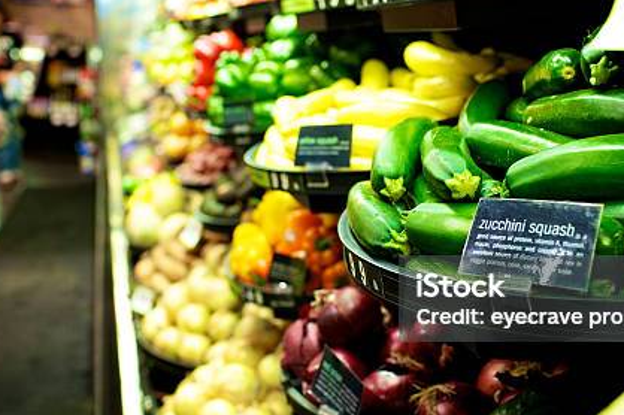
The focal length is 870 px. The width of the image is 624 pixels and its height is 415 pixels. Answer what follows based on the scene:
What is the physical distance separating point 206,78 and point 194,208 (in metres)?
0.90

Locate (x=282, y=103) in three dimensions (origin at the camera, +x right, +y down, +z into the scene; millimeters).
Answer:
(-81, -288, 2419)

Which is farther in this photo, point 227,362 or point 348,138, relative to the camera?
point 227,362

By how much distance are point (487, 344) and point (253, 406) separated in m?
1.43

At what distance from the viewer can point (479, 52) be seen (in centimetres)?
194

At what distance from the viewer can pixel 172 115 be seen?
518 cm

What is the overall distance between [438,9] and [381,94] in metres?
0.52

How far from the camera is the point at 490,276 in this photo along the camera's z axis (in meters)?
1.04

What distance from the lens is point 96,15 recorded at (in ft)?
34.1

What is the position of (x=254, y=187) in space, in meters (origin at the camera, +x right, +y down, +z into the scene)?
(-0.20, -0.07, 3.10)

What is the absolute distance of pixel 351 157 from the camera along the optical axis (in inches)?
75.3

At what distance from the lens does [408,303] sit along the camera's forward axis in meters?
1.17

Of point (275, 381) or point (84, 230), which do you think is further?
point (84, 230)

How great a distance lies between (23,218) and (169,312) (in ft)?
19.4

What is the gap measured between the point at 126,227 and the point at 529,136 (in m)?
3.46

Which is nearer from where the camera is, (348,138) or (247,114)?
(348,138)

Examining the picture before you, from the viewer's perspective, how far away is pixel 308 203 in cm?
197

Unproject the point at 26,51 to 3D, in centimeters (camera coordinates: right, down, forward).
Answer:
(-650, -355, 1981)

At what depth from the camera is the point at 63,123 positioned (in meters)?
16.5

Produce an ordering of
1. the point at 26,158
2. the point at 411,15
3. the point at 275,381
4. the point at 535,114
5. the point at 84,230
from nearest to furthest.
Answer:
the point at 535,114
the point at 411,15
the point at 275,381
the point at 84,230
the point at 26,158

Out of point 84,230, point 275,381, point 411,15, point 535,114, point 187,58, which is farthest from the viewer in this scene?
point 84,230

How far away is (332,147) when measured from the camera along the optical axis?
6.26ft

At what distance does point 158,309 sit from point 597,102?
7.67 feet
